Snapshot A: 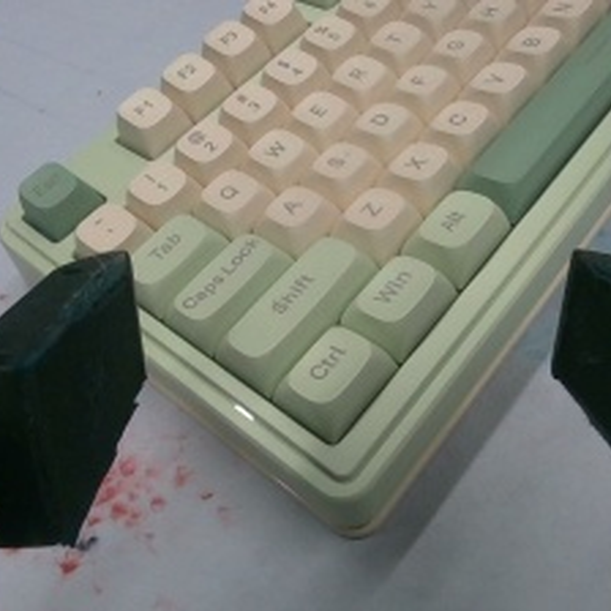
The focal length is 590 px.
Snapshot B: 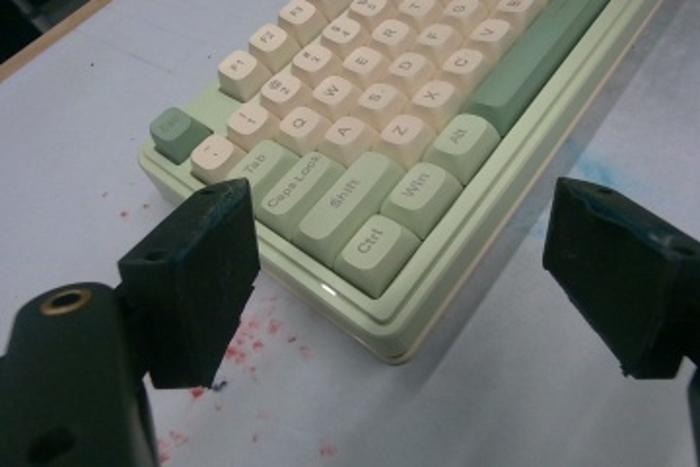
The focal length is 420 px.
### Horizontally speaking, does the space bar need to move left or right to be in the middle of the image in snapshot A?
Left.

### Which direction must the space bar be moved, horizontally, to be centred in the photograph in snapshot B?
Left.

